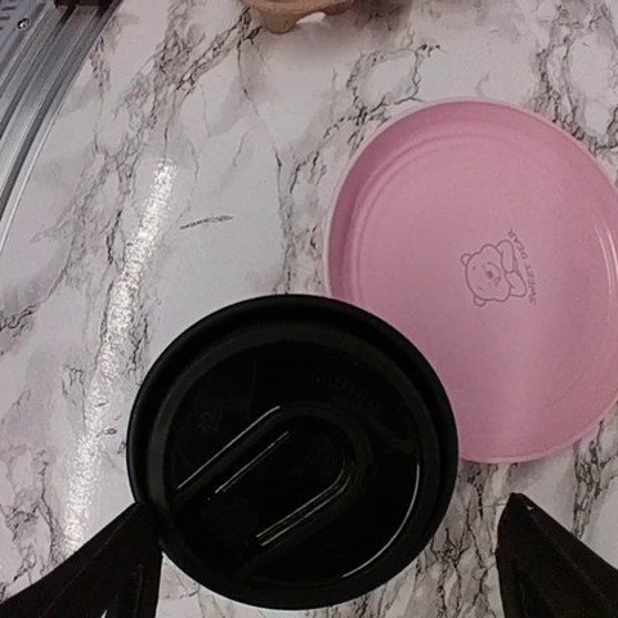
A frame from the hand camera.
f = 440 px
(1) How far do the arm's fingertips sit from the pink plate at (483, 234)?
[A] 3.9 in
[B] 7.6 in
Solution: [B]
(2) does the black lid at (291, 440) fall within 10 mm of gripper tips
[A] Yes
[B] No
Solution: [B]
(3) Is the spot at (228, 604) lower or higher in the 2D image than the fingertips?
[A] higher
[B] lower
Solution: [B]
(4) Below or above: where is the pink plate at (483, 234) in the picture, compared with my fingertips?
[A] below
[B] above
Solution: [B]
